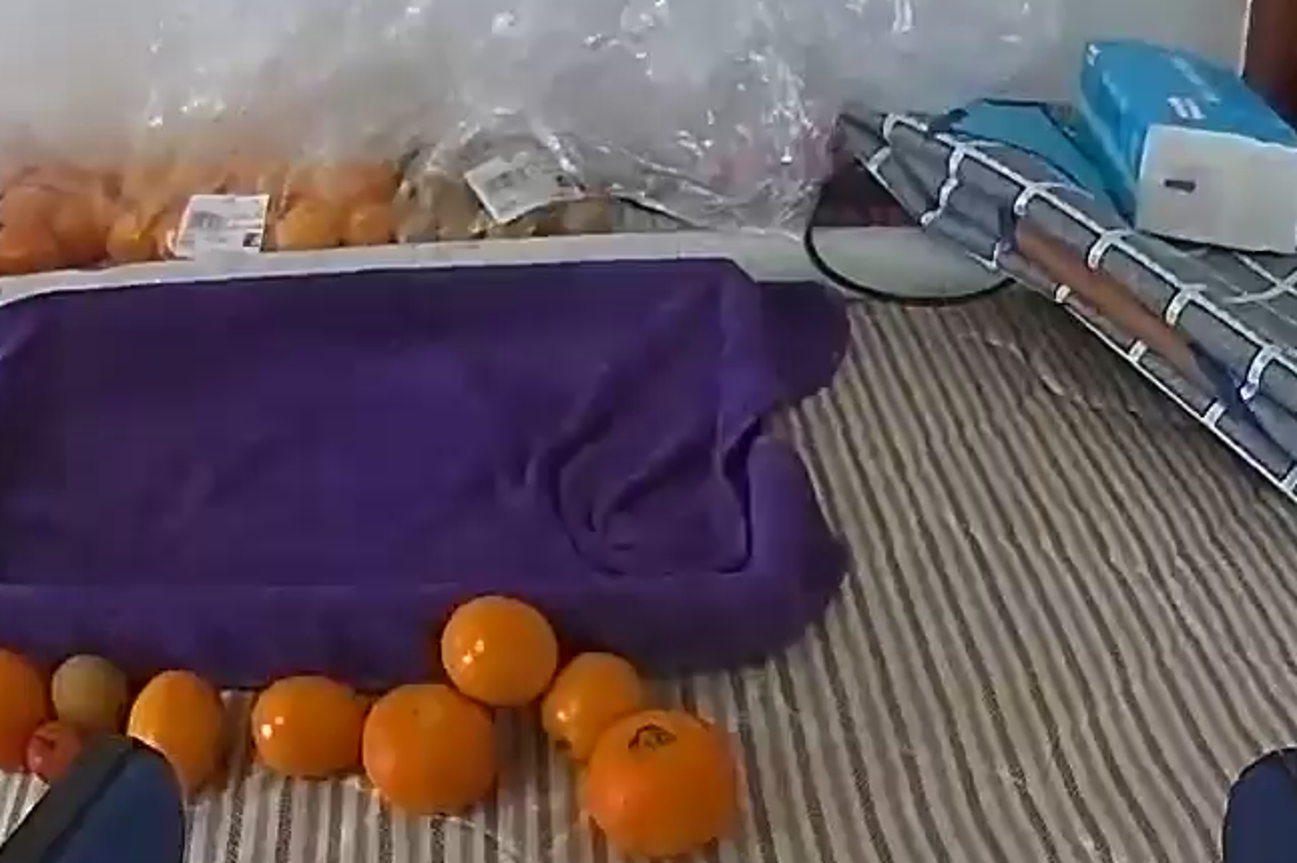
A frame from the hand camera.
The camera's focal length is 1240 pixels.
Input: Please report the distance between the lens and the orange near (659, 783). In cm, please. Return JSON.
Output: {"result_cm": 32.2}
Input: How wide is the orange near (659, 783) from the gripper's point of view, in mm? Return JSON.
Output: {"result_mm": 44}
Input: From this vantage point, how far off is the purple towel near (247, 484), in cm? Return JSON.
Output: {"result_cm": 46.6}
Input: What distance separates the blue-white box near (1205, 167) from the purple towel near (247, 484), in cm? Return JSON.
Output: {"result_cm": 44.4}
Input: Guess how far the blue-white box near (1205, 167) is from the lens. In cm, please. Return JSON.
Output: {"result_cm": 53.8}
